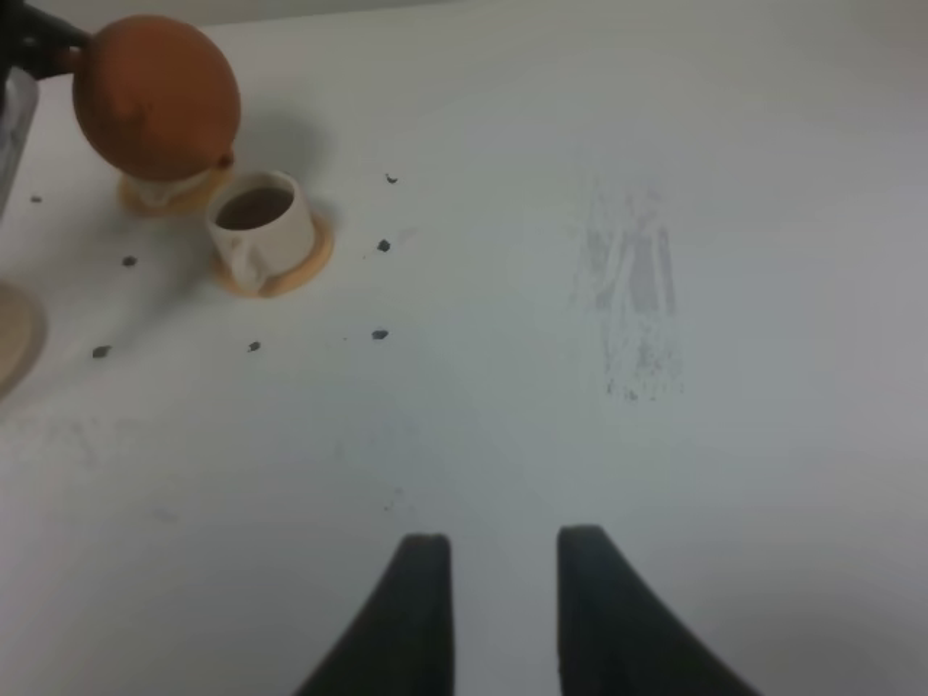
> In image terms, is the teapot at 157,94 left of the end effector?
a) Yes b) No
a)
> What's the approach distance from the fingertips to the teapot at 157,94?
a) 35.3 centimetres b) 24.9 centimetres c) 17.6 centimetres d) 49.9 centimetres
a)
